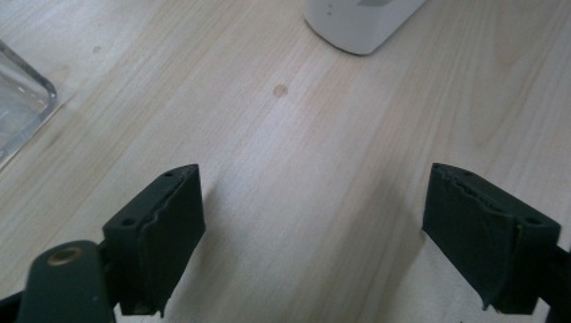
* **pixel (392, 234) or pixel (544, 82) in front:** pixel (392, 234)
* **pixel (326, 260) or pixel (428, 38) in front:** pixel (326, 260)
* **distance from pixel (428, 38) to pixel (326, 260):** 4 in
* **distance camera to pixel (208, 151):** 5 in
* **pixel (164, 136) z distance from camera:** 5 in
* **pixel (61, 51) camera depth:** 5 in
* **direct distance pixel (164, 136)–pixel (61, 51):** 3 in
